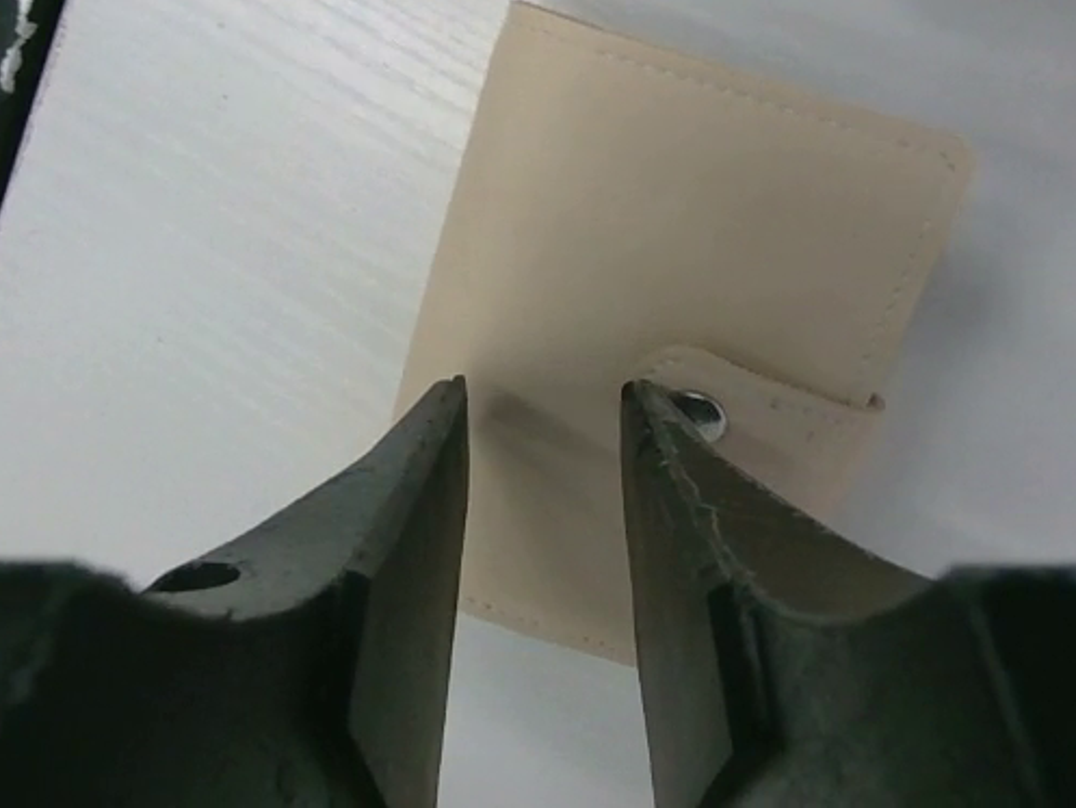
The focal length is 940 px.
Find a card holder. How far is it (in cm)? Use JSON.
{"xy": [700, 224], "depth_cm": 14.3}
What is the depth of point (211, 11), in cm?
16.8
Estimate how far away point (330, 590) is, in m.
0.069
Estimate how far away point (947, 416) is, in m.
0.170
